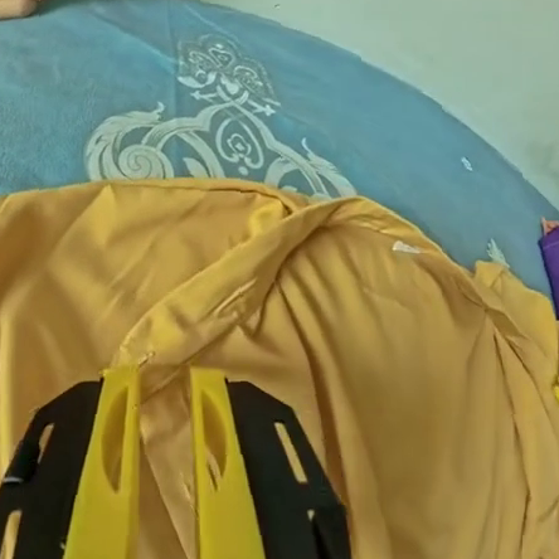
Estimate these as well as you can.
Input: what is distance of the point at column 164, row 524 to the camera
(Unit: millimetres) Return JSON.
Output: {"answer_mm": 156}
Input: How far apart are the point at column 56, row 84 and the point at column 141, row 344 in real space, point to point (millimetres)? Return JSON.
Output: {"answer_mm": 280}
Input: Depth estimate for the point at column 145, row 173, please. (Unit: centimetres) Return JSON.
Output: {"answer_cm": 27.9}
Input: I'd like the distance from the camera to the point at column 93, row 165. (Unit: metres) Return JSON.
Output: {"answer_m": 0.261}
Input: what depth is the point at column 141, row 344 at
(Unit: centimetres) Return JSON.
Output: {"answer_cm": 20.3}
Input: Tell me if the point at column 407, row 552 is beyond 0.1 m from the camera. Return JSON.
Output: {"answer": true}
